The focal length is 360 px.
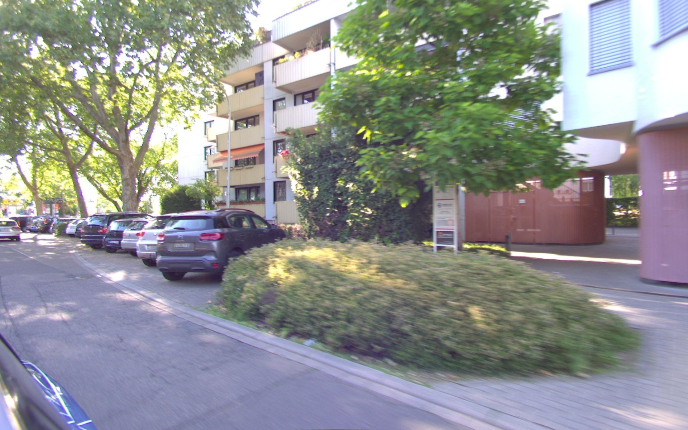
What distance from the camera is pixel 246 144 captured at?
26.3m

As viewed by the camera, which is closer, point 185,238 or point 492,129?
point 492,129

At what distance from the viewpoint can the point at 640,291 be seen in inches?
269

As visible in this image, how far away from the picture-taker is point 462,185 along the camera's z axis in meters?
8.22

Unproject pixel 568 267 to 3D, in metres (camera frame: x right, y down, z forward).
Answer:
(6.12, 1.38, 9.53)

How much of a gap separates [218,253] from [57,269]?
7.16 meters

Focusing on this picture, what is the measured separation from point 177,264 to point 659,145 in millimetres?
10040

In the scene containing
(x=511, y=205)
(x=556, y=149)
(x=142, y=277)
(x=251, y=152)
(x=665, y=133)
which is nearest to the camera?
(x=665, y=133)

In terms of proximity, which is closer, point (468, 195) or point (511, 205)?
point (468, 195)

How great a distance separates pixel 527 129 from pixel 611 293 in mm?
4518

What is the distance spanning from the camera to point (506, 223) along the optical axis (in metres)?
14.8

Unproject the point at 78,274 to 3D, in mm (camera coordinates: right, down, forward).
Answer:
(-7524, 1710, 10350)

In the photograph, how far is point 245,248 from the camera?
8.77 m

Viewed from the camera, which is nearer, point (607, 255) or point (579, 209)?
point (607, 255)

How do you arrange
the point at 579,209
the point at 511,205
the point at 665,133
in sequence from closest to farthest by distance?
the point at 665,133 < the point at 579,209 < the point at 511,205

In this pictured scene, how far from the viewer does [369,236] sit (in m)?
11.9

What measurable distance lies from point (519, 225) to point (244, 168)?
18826mm

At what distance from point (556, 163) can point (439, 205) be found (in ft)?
10.1

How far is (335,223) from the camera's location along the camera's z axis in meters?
13.1

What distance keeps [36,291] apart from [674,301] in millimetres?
12355

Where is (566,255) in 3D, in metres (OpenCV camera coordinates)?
(7.46, 1.32, 11.69)

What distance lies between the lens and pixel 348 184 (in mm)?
12520

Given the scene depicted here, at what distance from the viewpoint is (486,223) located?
1522 centimetres
